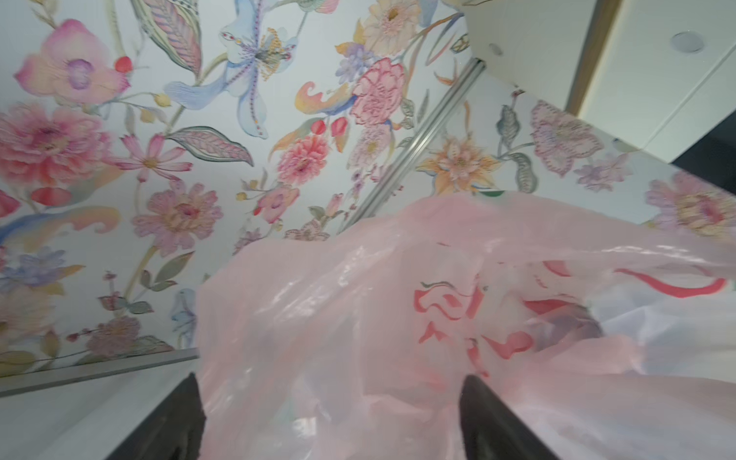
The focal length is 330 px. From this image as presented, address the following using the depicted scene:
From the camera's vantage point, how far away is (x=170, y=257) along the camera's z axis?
569 mm

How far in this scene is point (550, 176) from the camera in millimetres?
811

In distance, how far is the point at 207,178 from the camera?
1.710 feet

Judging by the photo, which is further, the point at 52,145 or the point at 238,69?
the point at 238,69

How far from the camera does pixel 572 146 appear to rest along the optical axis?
80.3 centimetres

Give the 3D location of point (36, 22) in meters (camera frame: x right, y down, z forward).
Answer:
(-0.315, -0.184, 0.268)

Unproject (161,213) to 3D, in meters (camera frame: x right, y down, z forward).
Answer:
(-0.337, -0.024, 0.499)

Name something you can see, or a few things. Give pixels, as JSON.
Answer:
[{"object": "film", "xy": [374, 330]}]

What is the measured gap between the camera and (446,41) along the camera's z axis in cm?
75.9

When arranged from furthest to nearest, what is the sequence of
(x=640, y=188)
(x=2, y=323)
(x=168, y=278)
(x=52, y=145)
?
(x=640, y=188)
(x=168, y=278)
(x=2, y=323)
(x=52, y=145)

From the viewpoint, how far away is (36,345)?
0.463 meters

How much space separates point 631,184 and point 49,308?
108.9cm

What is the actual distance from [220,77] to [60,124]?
7.71 inches

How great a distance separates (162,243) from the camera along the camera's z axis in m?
0.537

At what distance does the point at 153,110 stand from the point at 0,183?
0.179 meters

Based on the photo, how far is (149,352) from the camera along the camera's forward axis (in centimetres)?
66.6

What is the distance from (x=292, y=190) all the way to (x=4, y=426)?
543mm

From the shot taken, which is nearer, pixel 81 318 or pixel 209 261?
pixel 81 318
